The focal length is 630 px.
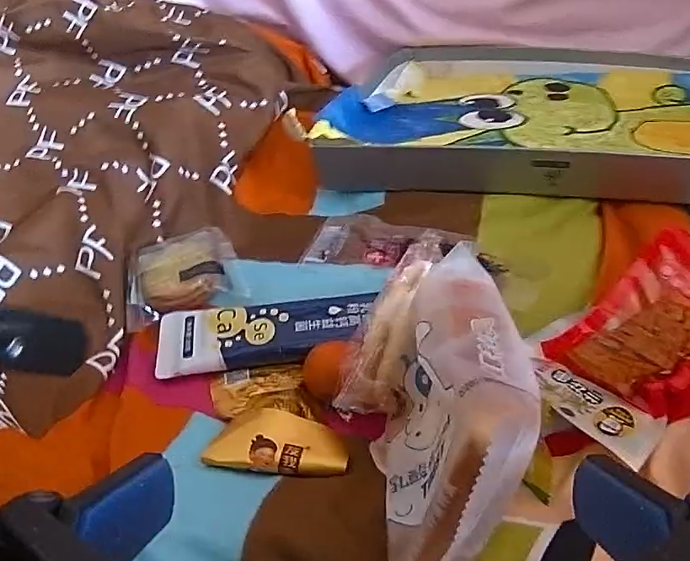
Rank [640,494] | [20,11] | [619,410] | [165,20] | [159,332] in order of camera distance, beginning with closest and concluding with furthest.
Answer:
1. [640,494]
2. [619,410]
3. [159,332]
4. [20,11]
5. [165,20]

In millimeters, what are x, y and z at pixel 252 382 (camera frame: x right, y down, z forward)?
(-49, 53, 324)

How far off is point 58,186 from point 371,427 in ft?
0.971

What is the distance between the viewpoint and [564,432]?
257 mm

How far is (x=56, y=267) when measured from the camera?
14.51 inches

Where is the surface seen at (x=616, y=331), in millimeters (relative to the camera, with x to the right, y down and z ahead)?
(137, 25, 296)

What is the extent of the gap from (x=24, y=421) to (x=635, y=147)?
0.439 m

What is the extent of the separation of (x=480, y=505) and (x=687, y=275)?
234 millimetres

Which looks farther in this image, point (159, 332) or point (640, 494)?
point (159, 332)

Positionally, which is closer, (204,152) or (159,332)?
(159,332)

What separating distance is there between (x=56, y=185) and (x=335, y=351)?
25.7 cm

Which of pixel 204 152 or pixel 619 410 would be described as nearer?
pixel 619 410

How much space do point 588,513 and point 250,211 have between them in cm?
39.5

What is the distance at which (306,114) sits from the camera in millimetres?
556

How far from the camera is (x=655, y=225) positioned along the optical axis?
35.3cm

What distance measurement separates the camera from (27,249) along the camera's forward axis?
36.4 cm

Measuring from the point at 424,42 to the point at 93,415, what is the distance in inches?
19.12

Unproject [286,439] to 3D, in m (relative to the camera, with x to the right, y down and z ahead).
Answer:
(-0.026, 0.070, 0.270)

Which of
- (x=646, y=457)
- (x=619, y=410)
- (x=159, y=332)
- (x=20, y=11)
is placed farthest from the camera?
(x=20, y=11)

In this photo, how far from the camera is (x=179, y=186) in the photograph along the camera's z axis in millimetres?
438

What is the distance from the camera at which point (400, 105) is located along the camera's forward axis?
1.839 ft

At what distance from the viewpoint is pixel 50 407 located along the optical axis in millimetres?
285

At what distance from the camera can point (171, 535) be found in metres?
0.225
